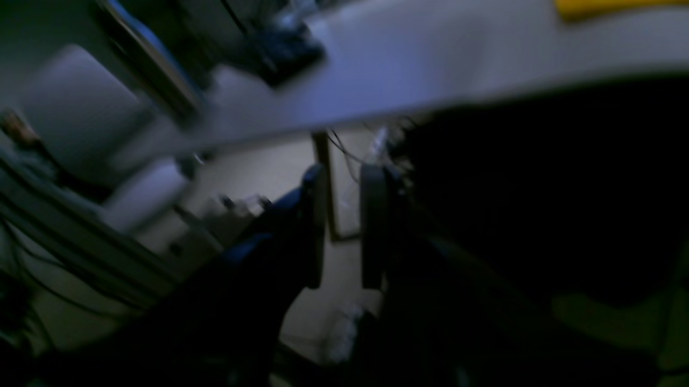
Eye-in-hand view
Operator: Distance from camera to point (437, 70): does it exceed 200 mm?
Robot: yes
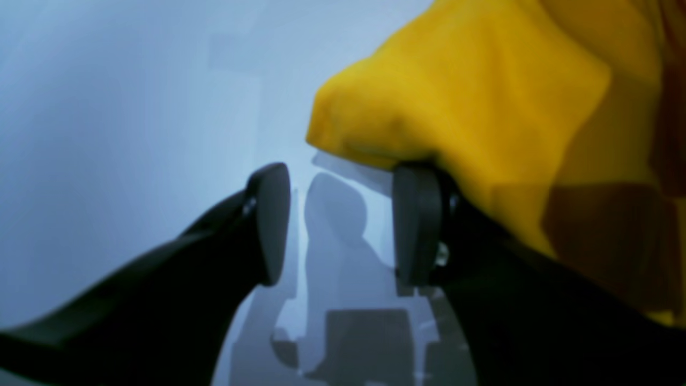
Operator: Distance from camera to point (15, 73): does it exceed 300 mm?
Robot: no
